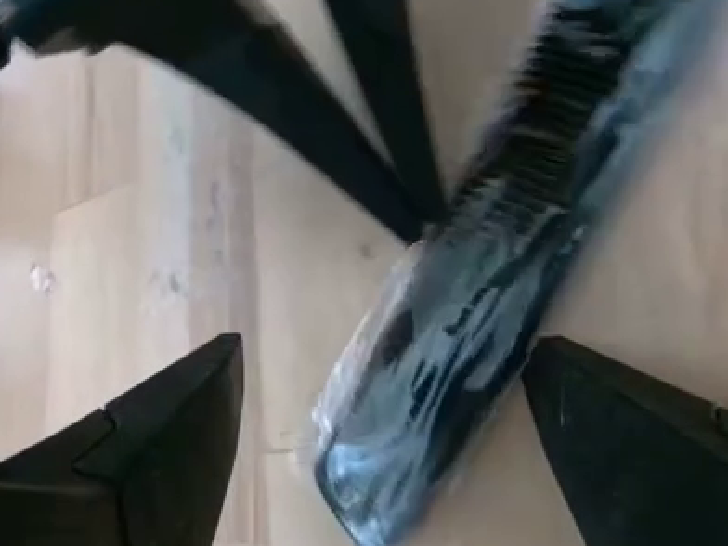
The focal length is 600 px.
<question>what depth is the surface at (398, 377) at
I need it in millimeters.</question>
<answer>112 mm</answer>
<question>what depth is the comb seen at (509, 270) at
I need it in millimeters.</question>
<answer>104 mm</answer>
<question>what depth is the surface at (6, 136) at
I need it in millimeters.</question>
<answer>207 mm</answer>
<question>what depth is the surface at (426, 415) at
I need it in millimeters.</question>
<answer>108 mm</answer>
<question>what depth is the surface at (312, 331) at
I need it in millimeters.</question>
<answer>130 mm</answer>
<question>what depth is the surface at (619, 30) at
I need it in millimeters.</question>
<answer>99 mm</answer>
